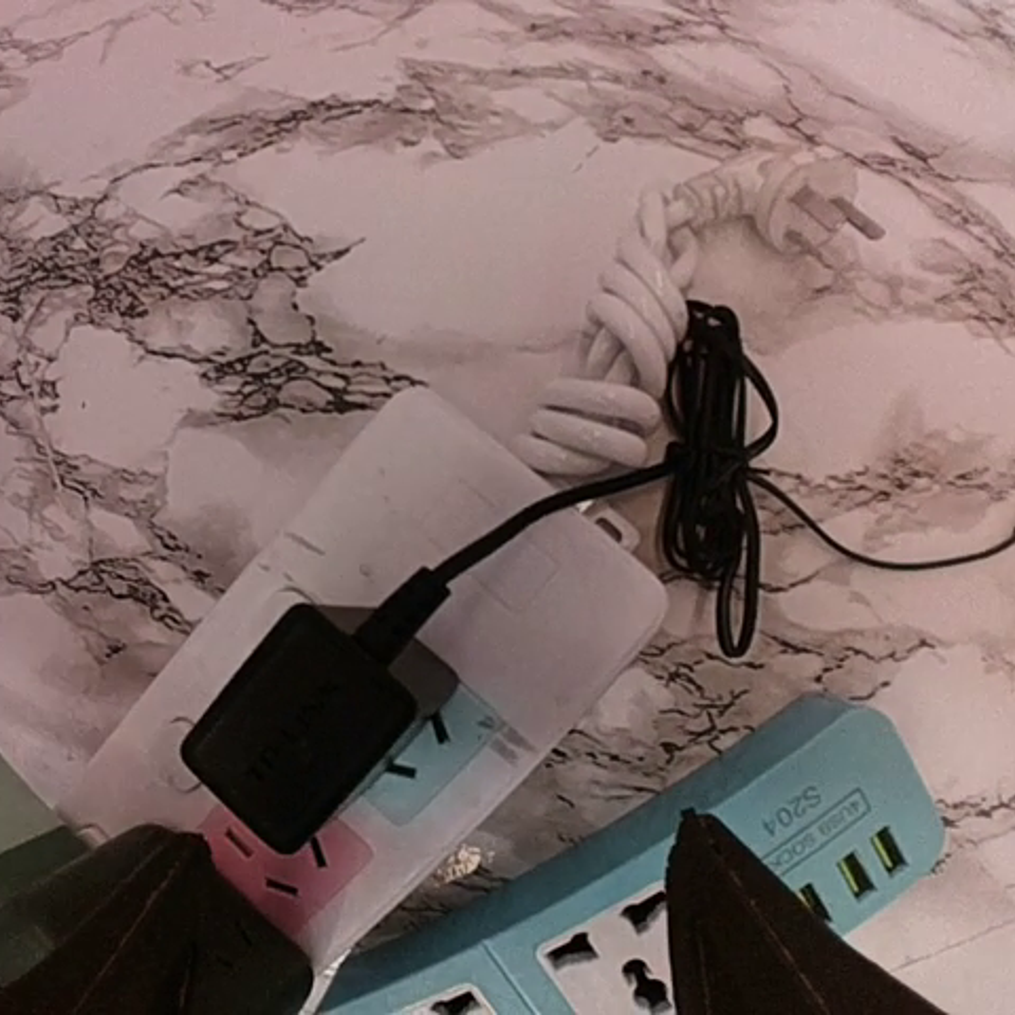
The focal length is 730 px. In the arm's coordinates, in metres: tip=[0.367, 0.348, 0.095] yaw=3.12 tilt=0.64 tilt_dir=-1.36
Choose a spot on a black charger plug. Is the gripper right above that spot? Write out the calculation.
Black charger plug: at (297, 730)
Spot straight below the gripper: (475, 787)
Error right in the image ≈ -0.022 m
Error up in the image ≈ 0.019 m
Image right, in the arm's axes = (cos(yaw), sin(yaw)) = (cos(3.12), sin(3.12)) = (-1.000, 0.022)
Image up, in the arm's axes = (-sin(yaw), cos(yaw)) = (-0.022, -1.000)
Move = error right · image right + error up · image up = -0.022 · (-1.000, 0.022) + 0.019 · (-0.022, -1.000) = (0.022, -0.019) m
Target = tip + move = (0.367, 0.348) + (0.022, -0.019) = (0.389, 0.329) m
Length of the move = √(0.022² + (-0.019)²) = 0.029 m
Lined up (within 0.02 m)? 0.029 ≥ 0.02, so no
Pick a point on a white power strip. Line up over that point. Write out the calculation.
White power strip: at (407, 485)
Spot straight below the gripper: (475, 787)
Error right in the image ≈ -0.014 m
Error up in the image ≈ 0.066 m
Image right, in the arm's axes = (cos(yaw), sin(yaw)) = (cos(3.12), sin(3.12)) = (-1.000, 0.022)
Image up, in the arm's axes = (-sin(yaw), cos(yaw)) = (-0.022, -1.000)
Move = error right · image right + error up · image up = -0.014 · (-1.000, 0.022) + 0.066 · (-0.022, -1.000) = (0.013, -0.066) m
Target = tip + move = (0.367, 0.348) + (0.013, -0.066) = (0.380, 0.282) m
Length of the move = √(0.013² + (-0.066)²) = 0.067 m
Lined up already (within 0.02 m)? 0.067 ≥ 0.02, so no
